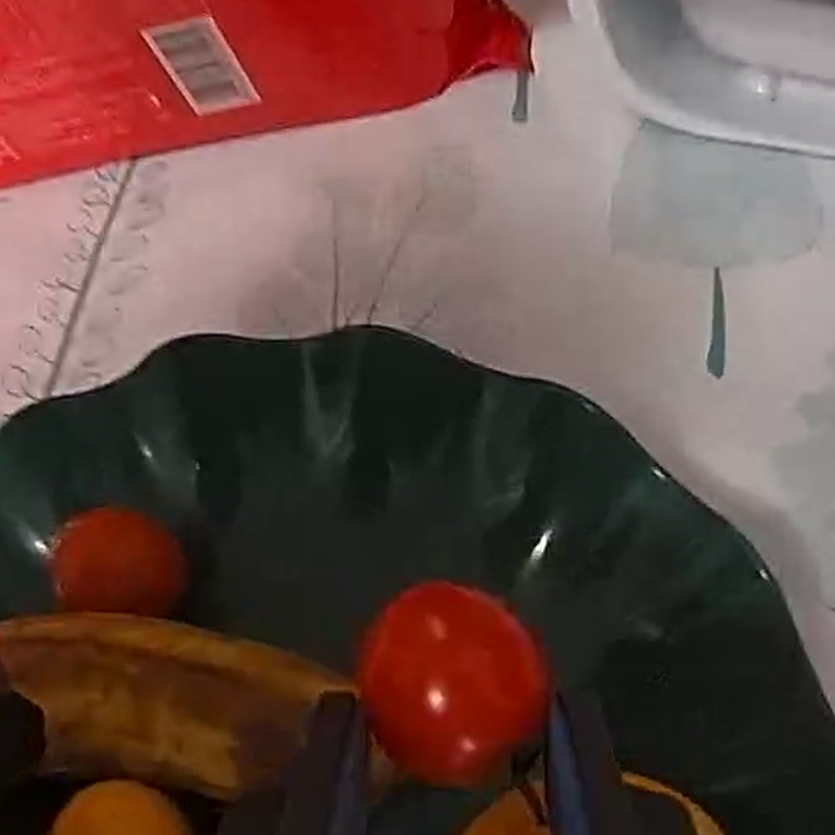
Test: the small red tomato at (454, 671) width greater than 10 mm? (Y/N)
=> Y
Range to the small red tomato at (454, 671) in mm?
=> 110 mm
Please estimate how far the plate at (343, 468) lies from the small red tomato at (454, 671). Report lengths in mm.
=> 84 mm
